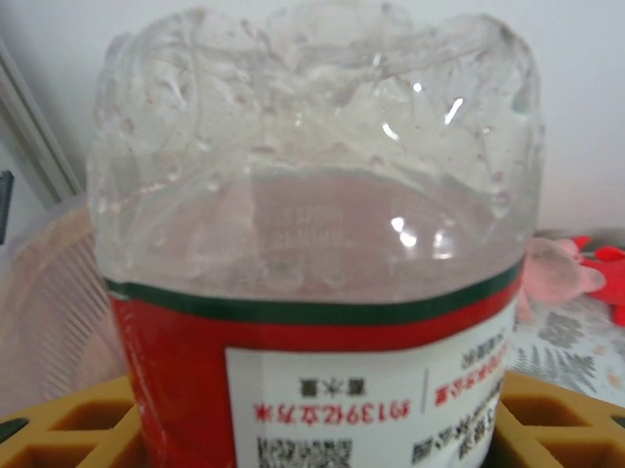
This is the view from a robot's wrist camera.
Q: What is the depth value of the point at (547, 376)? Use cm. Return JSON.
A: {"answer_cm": 51.7}
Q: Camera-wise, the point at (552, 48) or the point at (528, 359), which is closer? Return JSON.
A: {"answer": "point at (552, 48)"}
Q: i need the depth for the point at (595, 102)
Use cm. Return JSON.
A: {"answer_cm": 46.8}
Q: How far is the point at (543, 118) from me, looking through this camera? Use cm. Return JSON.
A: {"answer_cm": 48.0}
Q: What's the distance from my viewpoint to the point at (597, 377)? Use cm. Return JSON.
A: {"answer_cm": 52.0}
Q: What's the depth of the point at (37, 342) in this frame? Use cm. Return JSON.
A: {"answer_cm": 23.2}
